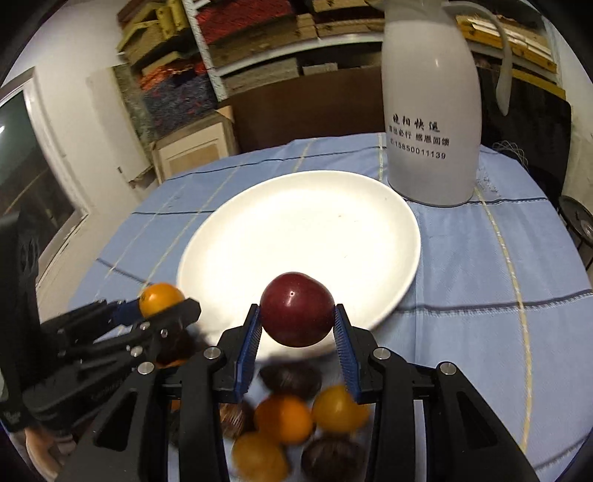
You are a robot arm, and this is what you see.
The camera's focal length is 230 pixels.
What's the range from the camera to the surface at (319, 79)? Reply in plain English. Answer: Seen from the camera, the surface at (319, 79) lies at a depth of 79.0 cm.
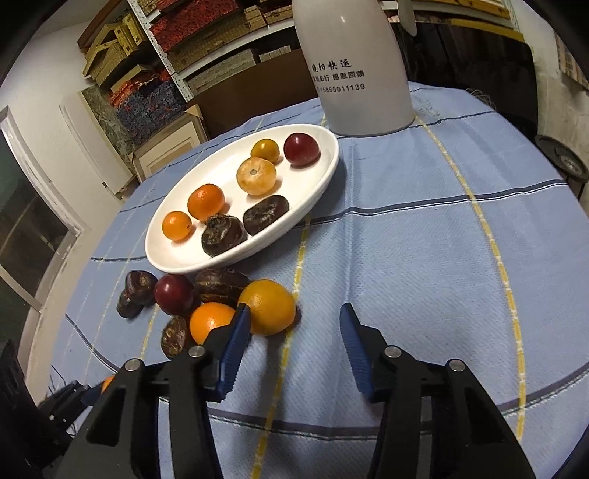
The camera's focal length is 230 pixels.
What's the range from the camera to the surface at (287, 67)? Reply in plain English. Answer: Seen from the camera, the surface at (287, 67) lies at a depth of 78.2 cm.
